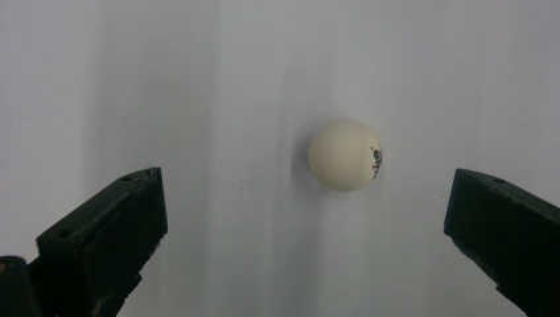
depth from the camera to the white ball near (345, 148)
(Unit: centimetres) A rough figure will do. 14
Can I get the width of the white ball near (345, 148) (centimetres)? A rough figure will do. 4
